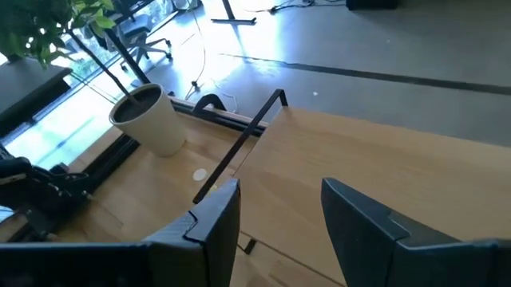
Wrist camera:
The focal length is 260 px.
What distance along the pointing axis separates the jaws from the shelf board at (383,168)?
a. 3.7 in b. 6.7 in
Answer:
b
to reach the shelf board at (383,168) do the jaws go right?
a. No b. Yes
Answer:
b
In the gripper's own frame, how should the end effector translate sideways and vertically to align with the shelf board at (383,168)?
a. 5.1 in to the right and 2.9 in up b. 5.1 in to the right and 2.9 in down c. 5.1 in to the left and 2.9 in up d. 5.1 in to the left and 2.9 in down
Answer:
b
